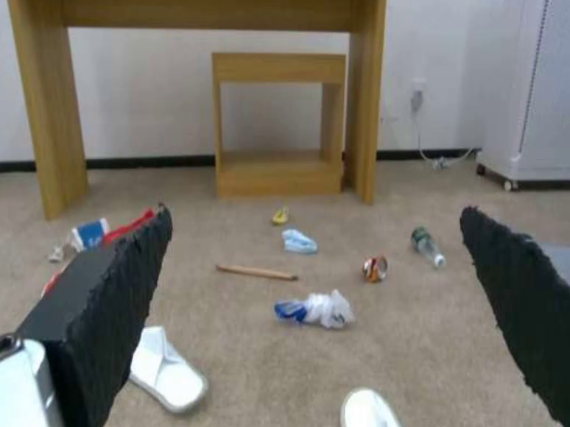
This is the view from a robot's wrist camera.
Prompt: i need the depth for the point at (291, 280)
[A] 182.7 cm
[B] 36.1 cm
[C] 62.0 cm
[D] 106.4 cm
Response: D

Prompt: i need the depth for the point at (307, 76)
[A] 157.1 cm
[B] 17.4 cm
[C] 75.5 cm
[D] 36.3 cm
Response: A

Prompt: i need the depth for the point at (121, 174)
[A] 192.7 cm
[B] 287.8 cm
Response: A

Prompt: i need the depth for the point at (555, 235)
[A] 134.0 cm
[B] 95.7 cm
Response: A

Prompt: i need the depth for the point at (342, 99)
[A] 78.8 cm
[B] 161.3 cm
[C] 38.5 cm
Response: B

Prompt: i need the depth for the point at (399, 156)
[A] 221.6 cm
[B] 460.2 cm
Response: A

